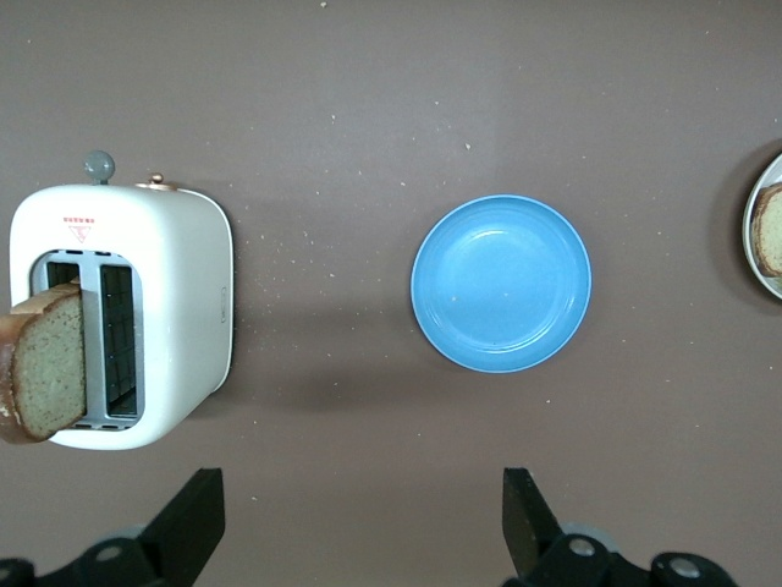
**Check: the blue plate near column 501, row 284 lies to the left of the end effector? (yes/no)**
no

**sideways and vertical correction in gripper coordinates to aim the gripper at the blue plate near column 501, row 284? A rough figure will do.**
0.13 m to the right / 0.05 m up

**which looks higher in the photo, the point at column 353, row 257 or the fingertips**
the point at column 353, row 257

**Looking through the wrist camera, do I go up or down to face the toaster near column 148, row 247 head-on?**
up

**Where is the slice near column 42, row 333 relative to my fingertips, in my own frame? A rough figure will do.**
0.24 m to the left / 0.02 m up / 0.17 m forward

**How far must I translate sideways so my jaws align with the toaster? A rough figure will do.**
0.18 m to the left

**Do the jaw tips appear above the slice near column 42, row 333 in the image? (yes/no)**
no

